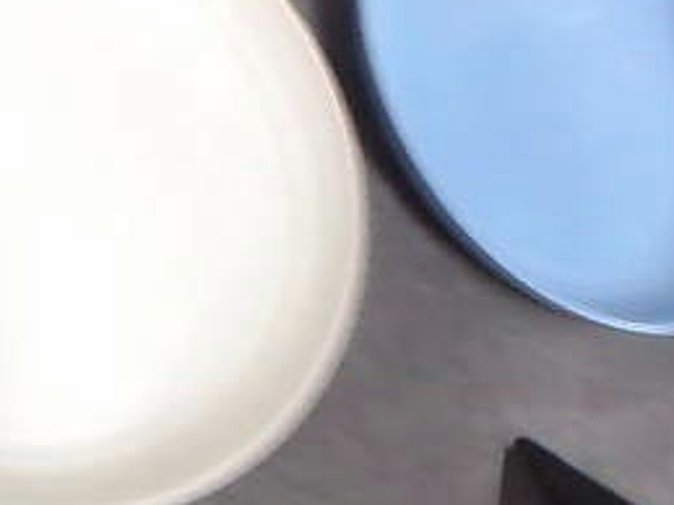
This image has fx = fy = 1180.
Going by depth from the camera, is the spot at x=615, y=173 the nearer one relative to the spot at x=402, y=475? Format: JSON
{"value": false}

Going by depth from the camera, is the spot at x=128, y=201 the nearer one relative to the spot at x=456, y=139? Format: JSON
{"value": true}

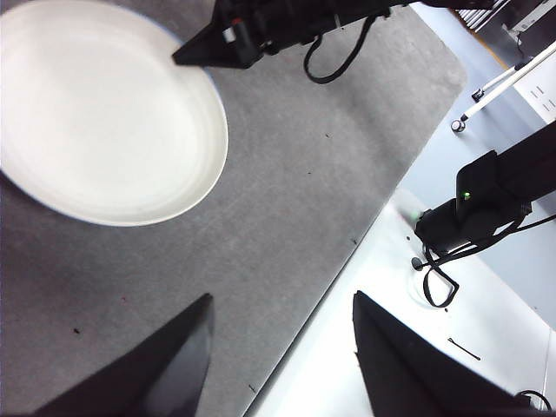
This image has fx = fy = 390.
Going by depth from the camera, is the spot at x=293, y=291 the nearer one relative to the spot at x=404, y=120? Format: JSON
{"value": true}

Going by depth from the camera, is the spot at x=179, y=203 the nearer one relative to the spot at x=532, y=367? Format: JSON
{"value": true}

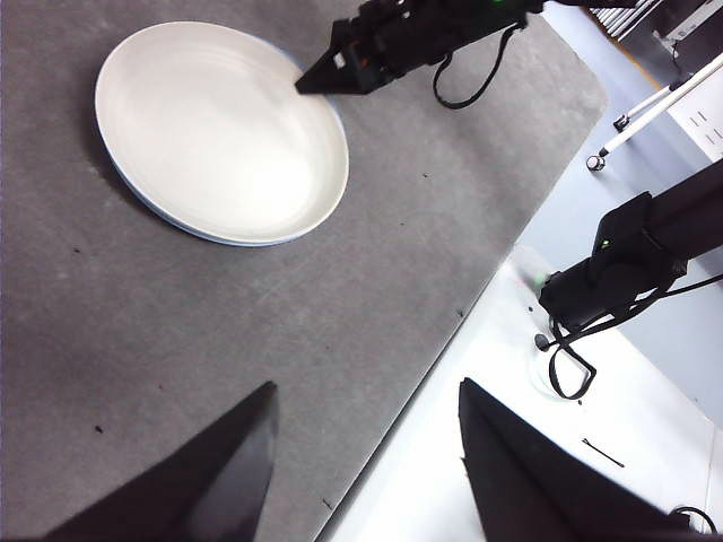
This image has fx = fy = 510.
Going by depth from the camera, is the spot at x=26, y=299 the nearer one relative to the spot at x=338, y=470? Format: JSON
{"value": true}

